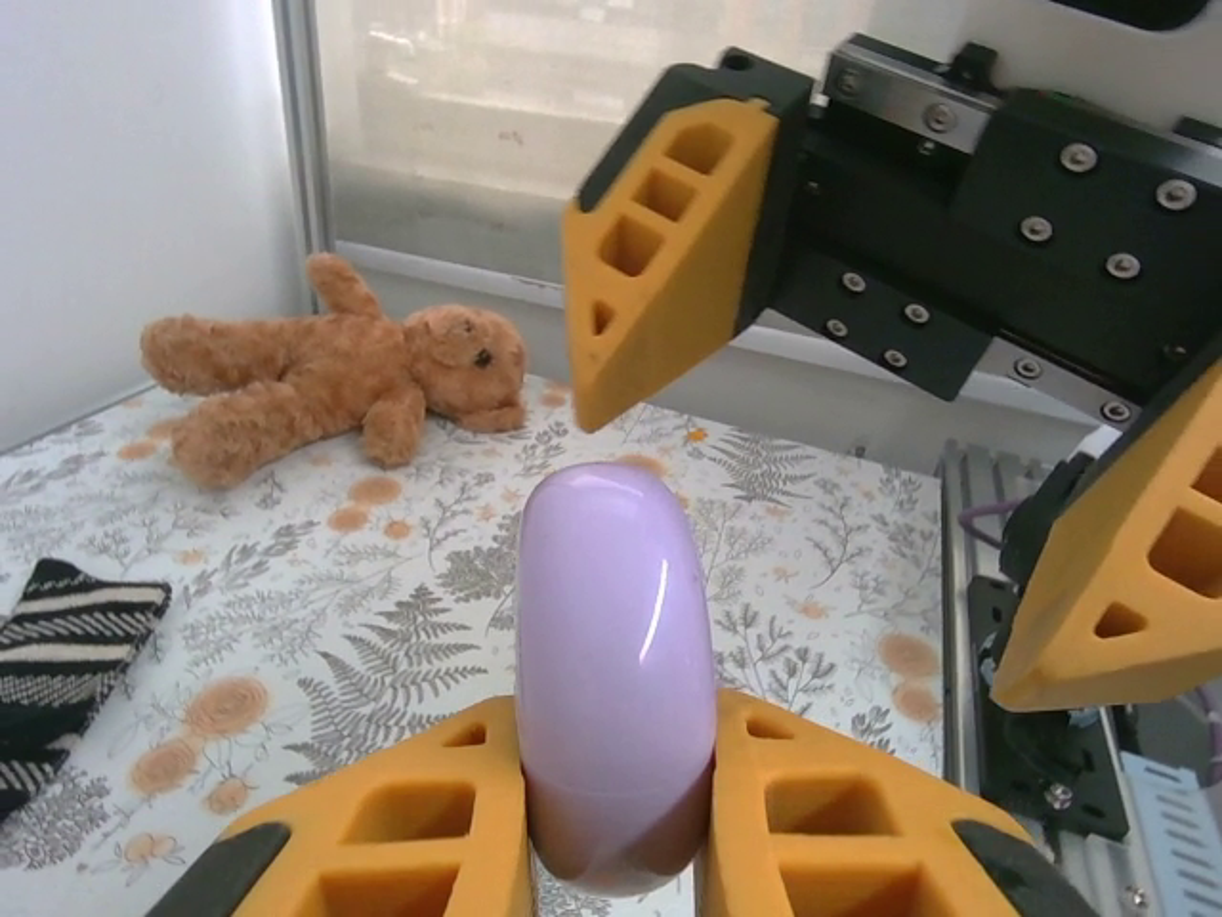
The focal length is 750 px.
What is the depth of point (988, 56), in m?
0.140
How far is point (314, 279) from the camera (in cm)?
66.0
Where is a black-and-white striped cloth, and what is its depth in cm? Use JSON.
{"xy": [79, 629], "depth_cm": 41.9}
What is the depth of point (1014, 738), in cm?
41.9
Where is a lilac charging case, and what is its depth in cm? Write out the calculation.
Pixel: (617, 673)
Edges: (518, 680), (715, 680)
Span in pixels = 715 − 518 = 197 px
True span ≈ 2.0 cm
Distance from the camera = focal length × true span ÷ span in pixels = 750 × 2.0 ÷ 197 = 7.6 cm
